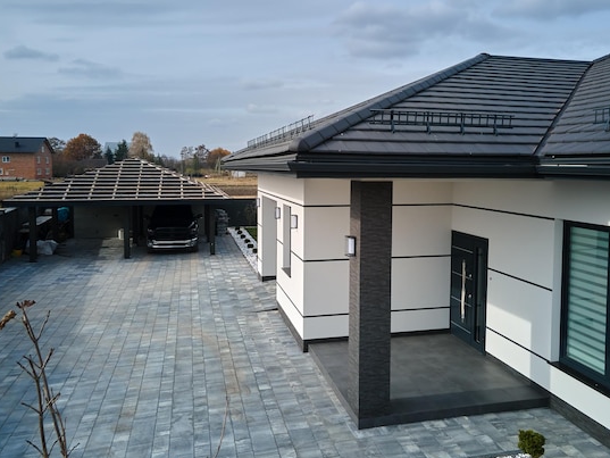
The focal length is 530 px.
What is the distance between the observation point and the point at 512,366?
752cm

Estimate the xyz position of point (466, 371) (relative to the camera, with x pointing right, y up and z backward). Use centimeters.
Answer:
(235, -207, -768)

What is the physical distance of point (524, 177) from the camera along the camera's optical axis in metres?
6.22

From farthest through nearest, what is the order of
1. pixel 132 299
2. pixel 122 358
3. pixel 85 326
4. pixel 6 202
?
pixel 6 202 → pixel 132 299 → pixel 85 326 → pixel 122 358

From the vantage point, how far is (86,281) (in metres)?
15.1

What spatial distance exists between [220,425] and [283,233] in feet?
17.4

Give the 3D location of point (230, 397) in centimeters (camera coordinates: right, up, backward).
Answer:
(-101, -227, -722)

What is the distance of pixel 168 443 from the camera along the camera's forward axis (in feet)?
19.6

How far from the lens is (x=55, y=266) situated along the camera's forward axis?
681 inches

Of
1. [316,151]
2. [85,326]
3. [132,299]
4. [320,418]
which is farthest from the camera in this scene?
[132,299]

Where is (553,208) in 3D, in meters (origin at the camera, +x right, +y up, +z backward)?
(3.11, 0.26, -6.55)

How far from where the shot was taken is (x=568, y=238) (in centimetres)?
648

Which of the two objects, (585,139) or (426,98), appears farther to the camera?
(426,98)

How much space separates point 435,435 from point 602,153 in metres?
3.53

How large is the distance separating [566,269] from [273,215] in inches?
329

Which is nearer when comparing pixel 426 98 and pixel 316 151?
pixel 316 151

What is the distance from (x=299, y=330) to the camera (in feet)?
30.5

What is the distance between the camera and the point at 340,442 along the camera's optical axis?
592 cm

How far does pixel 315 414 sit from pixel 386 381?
102 cm

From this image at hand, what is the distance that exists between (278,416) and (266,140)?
841 cm

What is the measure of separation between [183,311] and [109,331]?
5.74 ft

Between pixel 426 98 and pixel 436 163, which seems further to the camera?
pixel 426 98

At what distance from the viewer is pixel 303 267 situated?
895 cm
